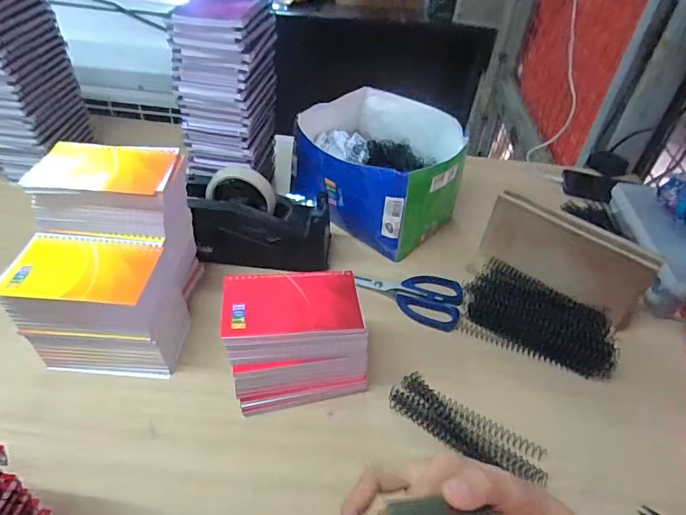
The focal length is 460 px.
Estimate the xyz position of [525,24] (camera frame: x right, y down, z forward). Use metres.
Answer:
(0.707, -0.900, 1.780)

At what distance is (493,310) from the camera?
589mm

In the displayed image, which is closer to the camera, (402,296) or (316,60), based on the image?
(402,296)

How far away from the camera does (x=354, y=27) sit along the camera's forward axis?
2230 millimetres

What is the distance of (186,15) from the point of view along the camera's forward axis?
21.44 inches

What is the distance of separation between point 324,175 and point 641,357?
45.2cm

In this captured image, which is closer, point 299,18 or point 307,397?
point 307,397

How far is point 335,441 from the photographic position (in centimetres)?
46.1

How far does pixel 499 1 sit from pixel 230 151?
1.875 meters

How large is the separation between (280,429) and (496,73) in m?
1.901

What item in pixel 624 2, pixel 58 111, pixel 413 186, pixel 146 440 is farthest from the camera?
pixel 624 2

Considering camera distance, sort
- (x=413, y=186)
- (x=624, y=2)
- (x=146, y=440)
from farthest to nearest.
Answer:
(x=624, y=2)
(x=413, y=186)
(x=146, y=440)

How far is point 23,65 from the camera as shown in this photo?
637 mm

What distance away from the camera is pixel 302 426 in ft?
1.535

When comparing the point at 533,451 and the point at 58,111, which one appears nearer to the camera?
the point at 533,451

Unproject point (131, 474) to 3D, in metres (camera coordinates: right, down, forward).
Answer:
(-0.188, 0.193, 0.410)

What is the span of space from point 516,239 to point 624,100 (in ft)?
1.690

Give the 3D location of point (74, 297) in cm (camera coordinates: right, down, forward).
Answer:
(-24.3, 3.6, 41.7)

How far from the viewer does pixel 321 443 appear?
1.509ft

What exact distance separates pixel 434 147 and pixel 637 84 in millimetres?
443

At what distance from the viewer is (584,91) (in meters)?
1.093

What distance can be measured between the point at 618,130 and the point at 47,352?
3.304ft

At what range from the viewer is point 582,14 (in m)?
1.109
